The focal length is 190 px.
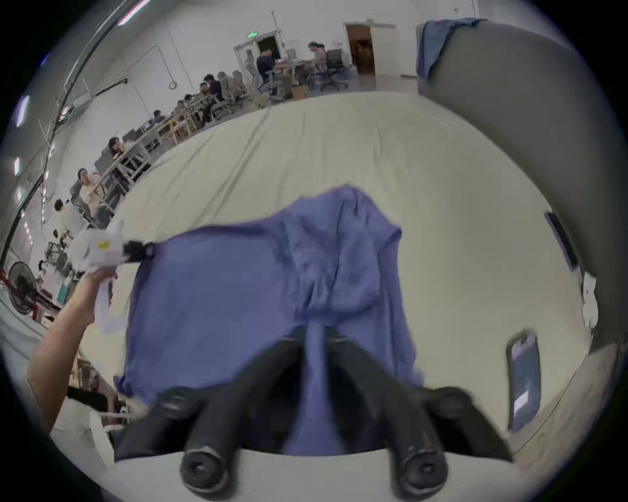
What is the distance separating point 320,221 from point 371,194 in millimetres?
120

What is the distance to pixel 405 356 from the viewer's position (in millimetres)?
181

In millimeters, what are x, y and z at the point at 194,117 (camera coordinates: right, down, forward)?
(-3162, -3553, 3410)

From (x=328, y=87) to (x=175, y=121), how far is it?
394.1 cm

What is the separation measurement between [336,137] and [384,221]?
1.137 feet

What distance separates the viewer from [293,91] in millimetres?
2745

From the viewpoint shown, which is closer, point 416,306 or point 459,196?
point 416,306

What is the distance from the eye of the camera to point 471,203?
0.275m

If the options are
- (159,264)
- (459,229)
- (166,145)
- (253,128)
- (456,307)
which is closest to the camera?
(456,307)

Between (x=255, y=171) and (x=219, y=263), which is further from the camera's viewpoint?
(x=255, y=171)

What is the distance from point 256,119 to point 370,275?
0.980 meters

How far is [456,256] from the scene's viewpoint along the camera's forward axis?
23.3 centimetres

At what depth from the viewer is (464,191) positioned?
11.57 inches

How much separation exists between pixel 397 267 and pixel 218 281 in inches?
11.08

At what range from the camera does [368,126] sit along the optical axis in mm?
495

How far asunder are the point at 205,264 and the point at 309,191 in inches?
9.68

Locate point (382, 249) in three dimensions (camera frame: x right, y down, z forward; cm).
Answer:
(10.0, -0.3, 25.9)

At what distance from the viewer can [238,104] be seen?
353.5cm

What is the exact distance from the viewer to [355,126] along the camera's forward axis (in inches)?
19.89

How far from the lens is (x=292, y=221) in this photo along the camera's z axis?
298 mm

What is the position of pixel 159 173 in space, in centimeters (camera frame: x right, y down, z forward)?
(-85.5, -43.0, 73.5)

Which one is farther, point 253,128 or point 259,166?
point 253,128

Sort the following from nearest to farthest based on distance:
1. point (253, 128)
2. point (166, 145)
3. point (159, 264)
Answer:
point (159, 264) < point (253, 128) < point (166, 145)
